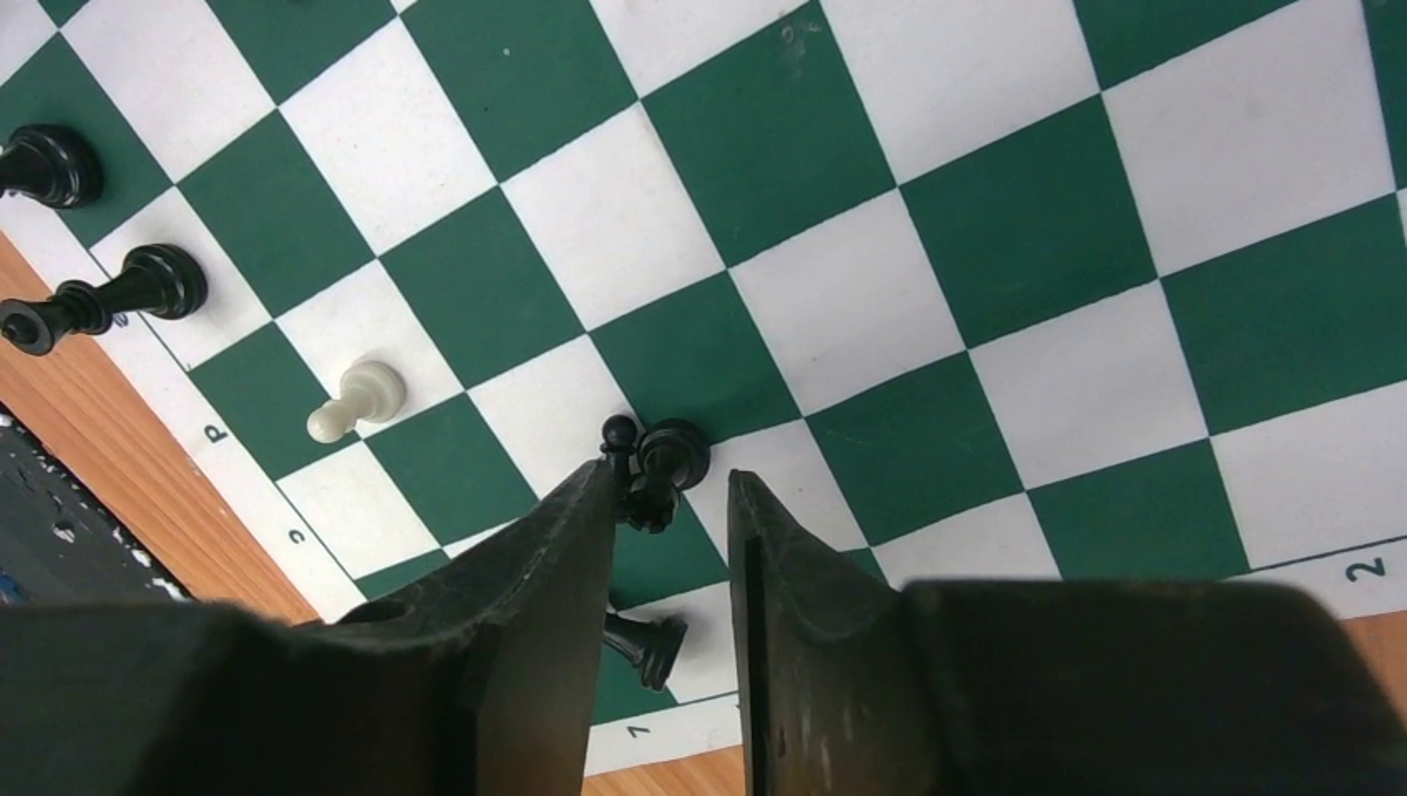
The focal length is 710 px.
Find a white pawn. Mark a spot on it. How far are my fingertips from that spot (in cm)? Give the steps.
Where the fingertips would meet: pixel (667, 480), depth ≈ 14.9 cm
White pawn: pixel (374, 388), depth ≈ 17.6 cm
Forward = object depth - fingertip depth = 17.6 - 14.9 = 2.7 cm
Right of the fingertips ≈ -7.4 cm
Down from the fingertips ≈ -1.9 cm
Total distance = √(forward² + right² + down²) = √(2.7² + (-7.4)² + (-1.9)²) = 8.1 cm
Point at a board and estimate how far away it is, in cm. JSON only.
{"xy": [974, 244], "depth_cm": 13.8}
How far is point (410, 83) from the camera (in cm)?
14.6
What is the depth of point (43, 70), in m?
0.16
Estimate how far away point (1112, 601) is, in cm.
3.4
